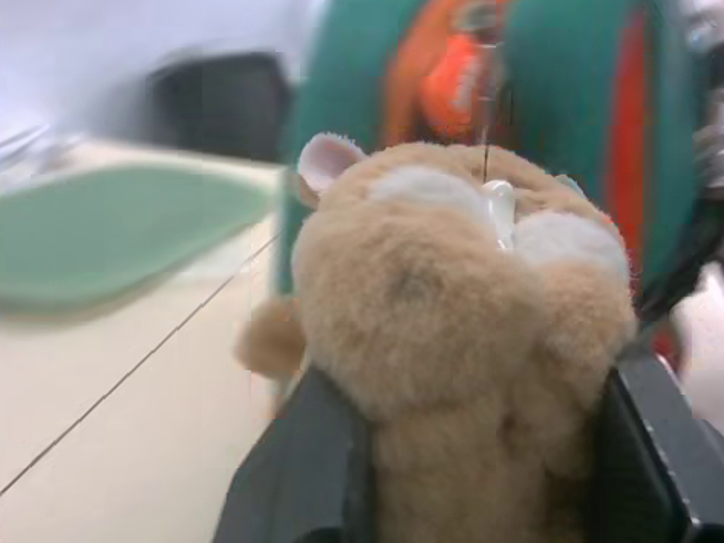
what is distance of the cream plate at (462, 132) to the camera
I can't find the cream plate in this picture.
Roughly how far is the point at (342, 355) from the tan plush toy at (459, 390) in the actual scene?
Going straight from the point at (342, 355) to the tan plush toy at (459, 390) covers 1.4 centimetres.
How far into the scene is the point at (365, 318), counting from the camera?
The camera is separated from the point at (365, 318) by 6.7 centimetres.
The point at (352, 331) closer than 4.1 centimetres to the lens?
no
